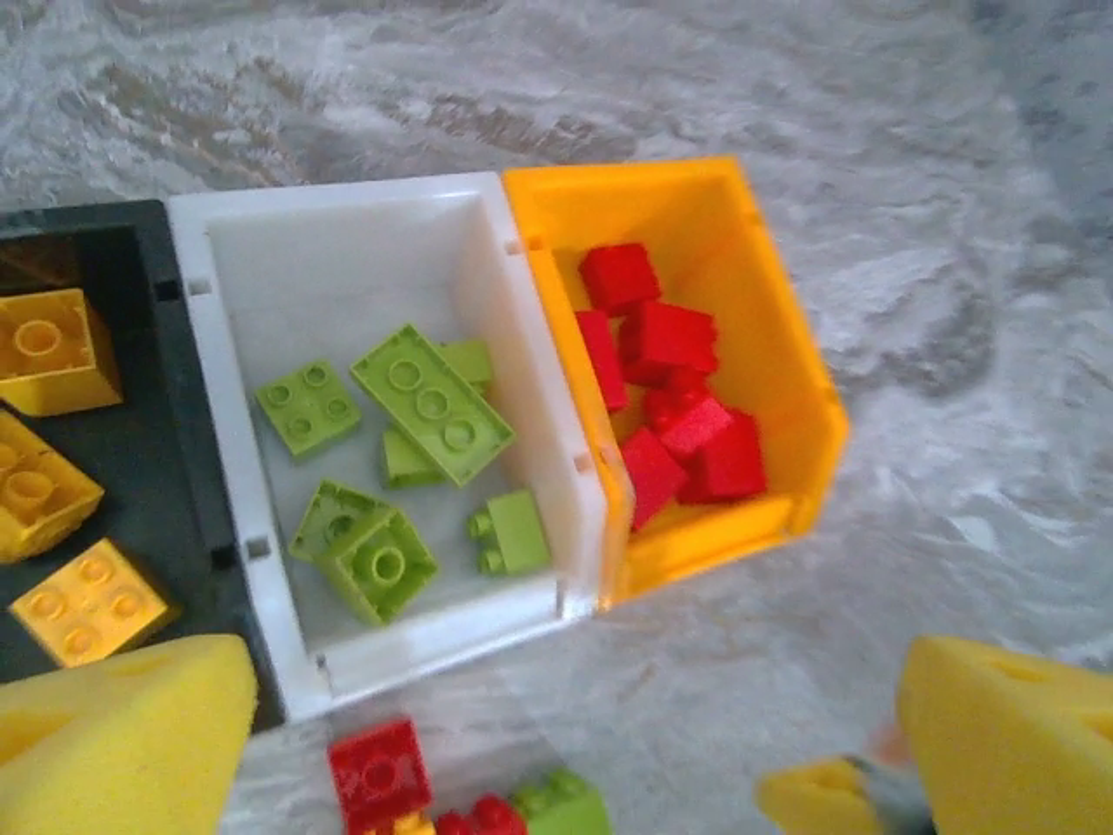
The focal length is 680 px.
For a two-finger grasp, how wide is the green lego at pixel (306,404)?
Approx. 0.031 m
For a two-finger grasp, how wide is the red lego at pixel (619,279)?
Approx. 0.036 m
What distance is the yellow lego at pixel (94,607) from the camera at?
Approx. 0.219 m
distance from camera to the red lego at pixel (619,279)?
Approx. 0.348 m
